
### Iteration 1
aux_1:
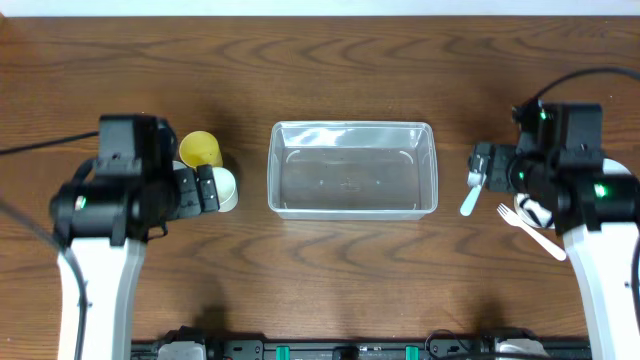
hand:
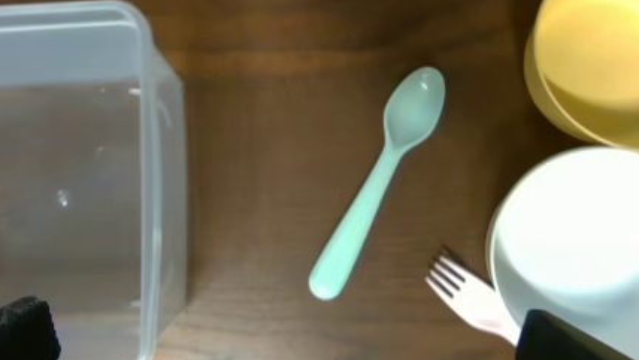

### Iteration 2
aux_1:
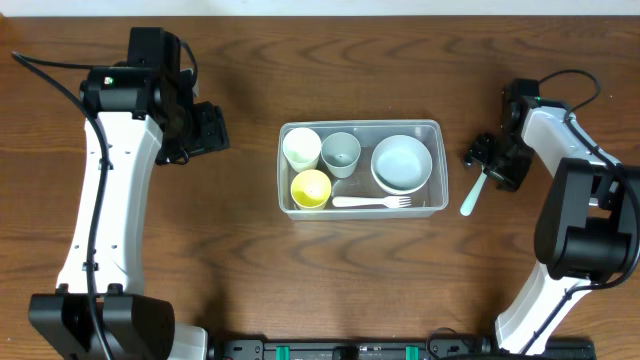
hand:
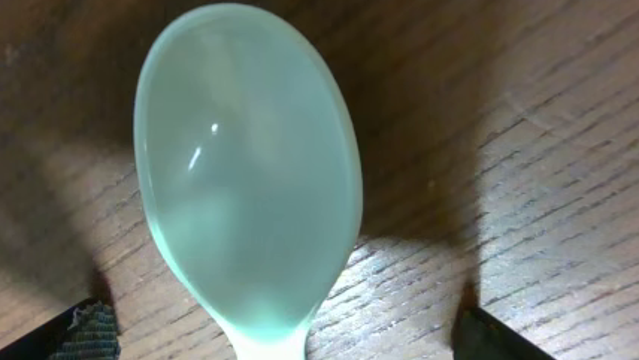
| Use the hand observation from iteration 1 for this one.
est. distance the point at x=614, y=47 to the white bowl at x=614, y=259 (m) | 0.134 |
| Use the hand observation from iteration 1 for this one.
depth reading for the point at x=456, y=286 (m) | 0.311 |
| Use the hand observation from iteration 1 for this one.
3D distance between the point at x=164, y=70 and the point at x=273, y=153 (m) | 0.087 |
